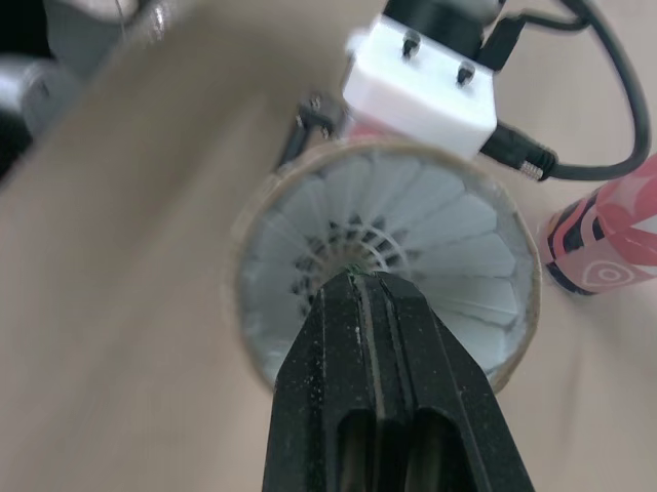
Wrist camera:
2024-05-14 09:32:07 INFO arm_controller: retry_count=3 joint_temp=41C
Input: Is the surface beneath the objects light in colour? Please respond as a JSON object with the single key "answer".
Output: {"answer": "yes"}
Input: Distance between the point at (431, 236) and the surface at (414, 66) please
Report lengths in metres.
Output: roughly 0.049 m
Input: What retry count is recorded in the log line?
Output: The recorded retry count is 3.
Input: What's the as-the-crow-flies distance from the surface at (588, 409) to the surface at (352, 220)? Report lengths in metres.
Output: roughly 0.240 m
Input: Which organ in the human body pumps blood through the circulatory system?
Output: The heart.
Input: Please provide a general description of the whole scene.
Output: The view looks down past a dark gripper towards a round, whitish object with a pleated interior and a ring of small dark marks near its centre. Behind it are a white device with a dark cable and, to the right, a pink patterned cylinder. Everything rests on a pale beige surface, and parts of the image are blurred.
Input: Tell me how far into the scene the point at (431, 236) sits, measured from the camera. Report lengths in metres.
Output: roughly 0.110 m
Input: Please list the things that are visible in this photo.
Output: The photo shows a black gripper, a round pleated object with an open top, a white box-shaped device, a dark cable with a plug, and a pink patterned cylindrical object on a surface.
